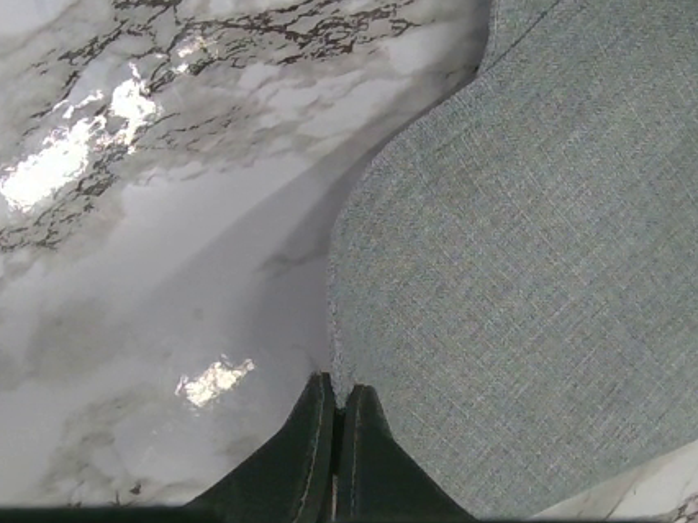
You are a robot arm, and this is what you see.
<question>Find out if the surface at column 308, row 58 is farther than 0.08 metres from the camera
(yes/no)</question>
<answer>Yes</answer>
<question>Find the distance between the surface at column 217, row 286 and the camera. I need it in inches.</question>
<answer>That's 7.4 inches.</answer>
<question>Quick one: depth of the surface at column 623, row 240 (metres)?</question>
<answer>Looks like 0.206 metres.</answer>
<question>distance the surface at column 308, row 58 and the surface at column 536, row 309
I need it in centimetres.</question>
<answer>Roughly 10.3 centimetres in a straight line.</answer>
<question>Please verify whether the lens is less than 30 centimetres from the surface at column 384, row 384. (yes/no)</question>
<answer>Yes</answer>
